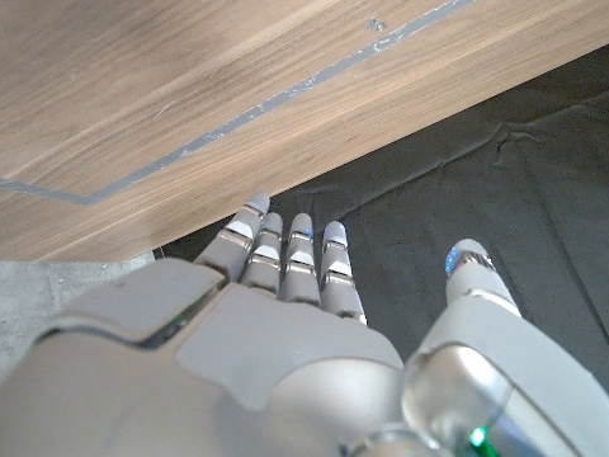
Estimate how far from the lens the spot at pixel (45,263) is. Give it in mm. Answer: Approximately 549 millimeters.
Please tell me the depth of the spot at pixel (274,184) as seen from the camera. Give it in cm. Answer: Approximately 55.2 centimeters.
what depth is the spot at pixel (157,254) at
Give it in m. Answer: Approximately 0.701 meters.
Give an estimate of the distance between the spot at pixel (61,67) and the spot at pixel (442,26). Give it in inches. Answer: Approximately 13.9 inches.
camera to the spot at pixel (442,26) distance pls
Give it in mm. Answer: Approximately 304 millimeters.
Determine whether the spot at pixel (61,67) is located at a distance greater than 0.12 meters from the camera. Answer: Yep.
